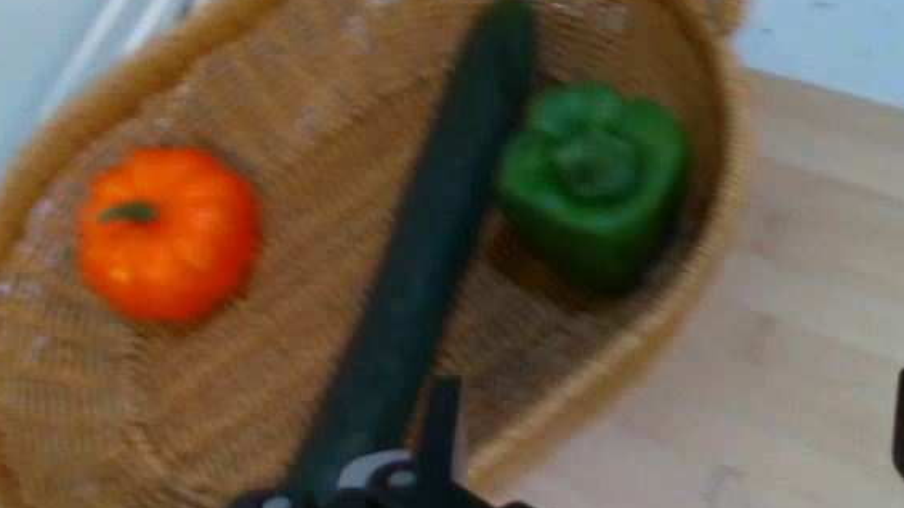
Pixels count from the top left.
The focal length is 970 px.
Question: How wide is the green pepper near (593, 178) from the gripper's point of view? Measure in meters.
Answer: 0.075 meters

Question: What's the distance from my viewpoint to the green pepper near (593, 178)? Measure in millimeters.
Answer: 370 millimeters

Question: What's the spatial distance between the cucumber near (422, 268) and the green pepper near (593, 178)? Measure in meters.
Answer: 0.082 meters

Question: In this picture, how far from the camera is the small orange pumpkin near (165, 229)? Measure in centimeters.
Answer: 42.7 centimeters

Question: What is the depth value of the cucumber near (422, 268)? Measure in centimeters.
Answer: 39.9 centimeters

